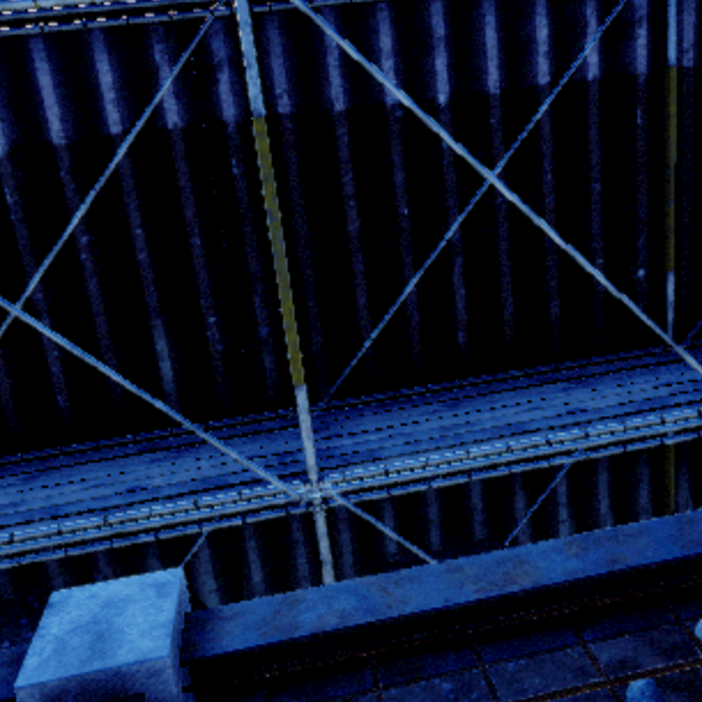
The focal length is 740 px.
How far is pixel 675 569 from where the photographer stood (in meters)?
3.67

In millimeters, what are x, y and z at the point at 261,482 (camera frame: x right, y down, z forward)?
(-741, 1095, 6349)

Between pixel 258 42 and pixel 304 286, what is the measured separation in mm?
2285

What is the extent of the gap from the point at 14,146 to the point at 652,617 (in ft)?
20.2

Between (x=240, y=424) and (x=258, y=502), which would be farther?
(x=240, y=424)

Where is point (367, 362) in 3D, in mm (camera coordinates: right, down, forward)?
(185, 102, 7572)

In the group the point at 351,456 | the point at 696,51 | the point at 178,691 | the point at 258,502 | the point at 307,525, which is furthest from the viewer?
the point at 307,525

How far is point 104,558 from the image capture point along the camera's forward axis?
25.9 feet

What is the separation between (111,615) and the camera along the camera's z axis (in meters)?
3.41

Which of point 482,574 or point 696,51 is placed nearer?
point 482,574

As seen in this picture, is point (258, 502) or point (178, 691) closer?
point (178, 691)

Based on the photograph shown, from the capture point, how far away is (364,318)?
7.42 m

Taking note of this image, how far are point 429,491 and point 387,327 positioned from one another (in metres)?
1.91

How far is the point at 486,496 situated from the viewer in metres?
8.36

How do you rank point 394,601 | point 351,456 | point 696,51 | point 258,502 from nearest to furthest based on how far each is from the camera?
1. point 394,601
2. point 258,502
3. point 351,456
4. point 696,51

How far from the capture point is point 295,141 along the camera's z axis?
22.3 ft

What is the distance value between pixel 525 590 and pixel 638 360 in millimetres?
4933

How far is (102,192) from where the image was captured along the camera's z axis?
22.5 ft

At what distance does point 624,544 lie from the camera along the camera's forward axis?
3.61 meters

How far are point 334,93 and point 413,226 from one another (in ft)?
4.84

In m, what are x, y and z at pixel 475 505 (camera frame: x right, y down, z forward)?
(1.41, 1.70, 8.28)

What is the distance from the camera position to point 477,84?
6881mm

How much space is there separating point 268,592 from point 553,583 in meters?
5.47
